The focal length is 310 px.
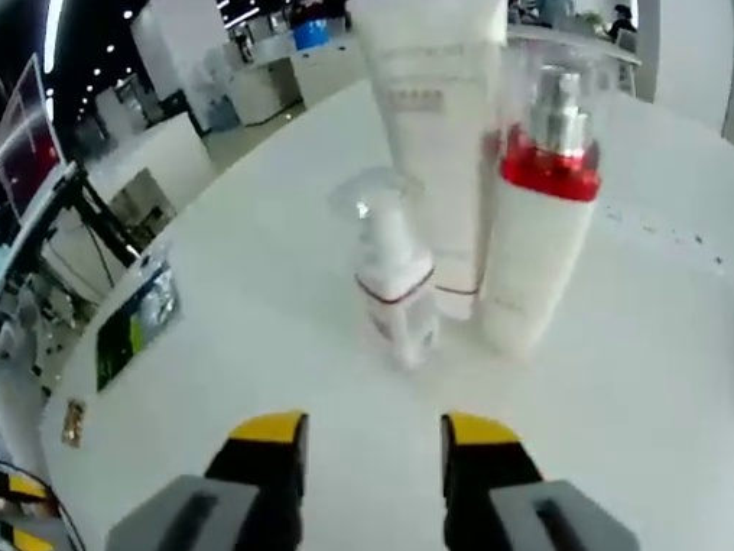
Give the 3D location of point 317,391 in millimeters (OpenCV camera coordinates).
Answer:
(-32, 74, 184)

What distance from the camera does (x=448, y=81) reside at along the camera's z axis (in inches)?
3.43

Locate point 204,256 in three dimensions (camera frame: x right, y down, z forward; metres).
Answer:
(-0.188, -0.022, 0.314)

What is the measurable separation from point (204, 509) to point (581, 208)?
0.136 meters

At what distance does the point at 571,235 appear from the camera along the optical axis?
0.091 m

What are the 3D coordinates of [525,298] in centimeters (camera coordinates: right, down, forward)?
(7.3, 1.0, 12.6)

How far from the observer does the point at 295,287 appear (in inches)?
9.76

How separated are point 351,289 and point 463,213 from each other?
125mm

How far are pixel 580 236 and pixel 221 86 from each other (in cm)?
422.8

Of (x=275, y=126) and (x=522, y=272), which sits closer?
(x=522, y=272)

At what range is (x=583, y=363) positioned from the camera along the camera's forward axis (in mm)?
150

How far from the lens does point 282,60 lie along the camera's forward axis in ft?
9.422

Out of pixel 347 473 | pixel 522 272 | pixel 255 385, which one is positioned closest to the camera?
pixel 522 272

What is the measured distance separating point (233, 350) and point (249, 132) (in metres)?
3.589

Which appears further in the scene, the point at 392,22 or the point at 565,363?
the point at 565,363

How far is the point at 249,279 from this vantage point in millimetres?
267

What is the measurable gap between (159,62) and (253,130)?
216.8cm

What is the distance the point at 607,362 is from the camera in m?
0.144

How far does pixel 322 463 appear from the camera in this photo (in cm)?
15.2

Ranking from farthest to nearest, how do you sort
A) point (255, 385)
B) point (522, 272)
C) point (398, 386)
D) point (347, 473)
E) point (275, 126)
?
1. point (275, 126)
2. point (255, 385)
3. point (398, 386)
4. point (347, 473)
5. point (522, 272)

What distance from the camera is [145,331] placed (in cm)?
25.6

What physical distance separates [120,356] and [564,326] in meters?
0.414

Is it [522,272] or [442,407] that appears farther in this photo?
[442,407]
